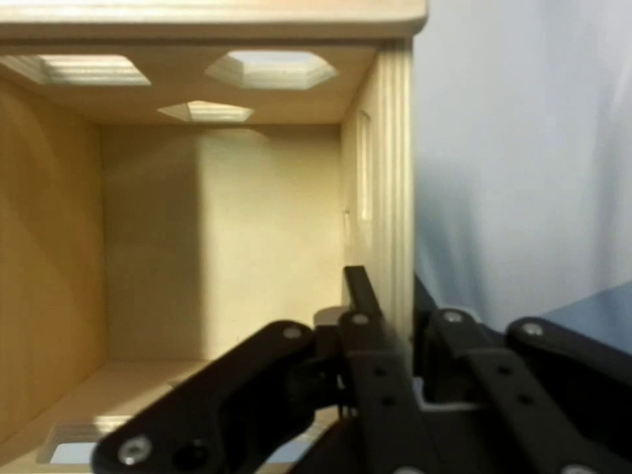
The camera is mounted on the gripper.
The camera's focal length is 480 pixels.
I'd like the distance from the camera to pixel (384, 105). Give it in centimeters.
13.5 cm.
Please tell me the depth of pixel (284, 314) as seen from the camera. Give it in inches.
9.7 in.
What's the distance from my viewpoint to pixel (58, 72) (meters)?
0.161 m.
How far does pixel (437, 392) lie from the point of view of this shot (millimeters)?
127 mm.
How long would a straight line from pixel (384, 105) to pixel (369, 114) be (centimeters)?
1.3 cm.
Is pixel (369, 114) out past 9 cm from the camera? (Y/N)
Y.
